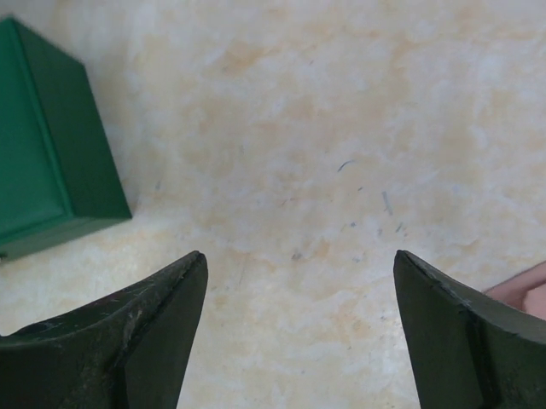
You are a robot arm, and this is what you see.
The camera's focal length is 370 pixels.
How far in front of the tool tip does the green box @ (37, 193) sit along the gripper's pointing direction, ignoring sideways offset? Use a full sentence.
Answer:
The fingertips would draw even with the green box @ (37, 193) after a forward move of 10.8 cm.
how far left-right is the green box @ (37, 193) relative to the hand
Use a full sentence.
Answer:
In the left-right direction, the green box @ (37, 193) is displaced from the claw by 20.5 cm left.
